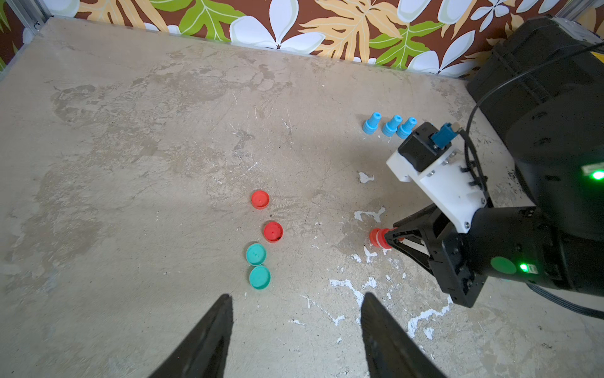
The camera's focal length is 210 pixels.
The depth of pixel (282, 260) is twenty-eight centimetres.
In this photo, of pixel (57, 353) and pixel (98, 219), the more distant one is pixel (98, 219).
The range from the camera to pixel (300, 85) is forty-six centimetres.
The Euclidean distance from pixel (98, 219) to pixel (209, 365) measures twenty-eight centimetres.
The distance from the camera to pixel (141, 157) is thirty-one centimetres.
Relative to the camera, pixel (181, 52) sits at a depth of forty-three centimetres.
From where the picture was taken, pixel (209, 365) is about seven centimetres away.
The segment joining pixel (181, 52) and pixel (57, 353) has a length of forty-six centimetres.
